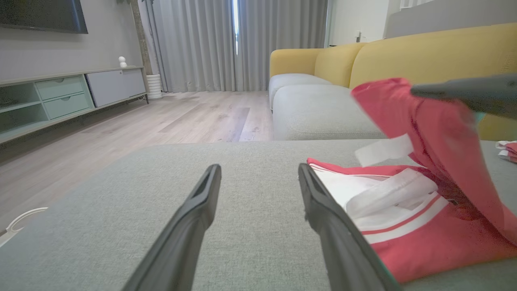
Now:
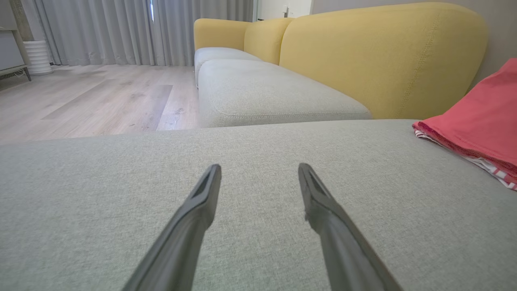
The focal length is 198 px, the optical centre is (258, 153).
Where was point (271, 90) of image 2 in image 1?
[339, 112]
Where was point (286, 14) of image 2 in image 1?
[358, 39]
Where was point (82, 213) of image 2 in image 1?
[230, 177]
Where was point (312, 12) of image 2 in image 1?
[385, 36]
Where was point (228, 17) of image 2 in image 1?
[301, 45]
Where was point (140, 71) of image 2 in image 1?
[224, 96]
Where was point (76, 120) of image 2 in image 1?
[181, 134]
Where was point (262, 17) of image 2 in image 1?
[334, 43]
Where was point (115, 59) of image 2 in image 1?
[206, 87]
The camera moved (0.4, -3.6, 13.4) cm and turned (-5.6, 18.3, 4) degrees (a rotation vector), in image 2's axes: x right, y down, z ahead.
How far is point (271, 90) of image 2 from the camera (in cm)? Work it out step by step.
Match in image 1: (339, 112)
Lens distortion: small
Without the rotation = (339, 112) rotated by (5.6, -18.3, -4) degrees = (269, 92)
Disparity in x = 269 - 271 = -2 px, too small to triangulate
Depth ≈ 65.0 cm
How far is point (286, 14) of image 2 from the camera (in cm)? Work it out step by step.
Match in image 1: (358, 39)
Lens distortion: small
Without the rotation = (358, 39) rotated by (5.6, -18.3, -4) degrees = (283, 20)
Disparity in y = 20 - 14 = 6 px, too small to triangulate
Depth ≈ 196.9 cm
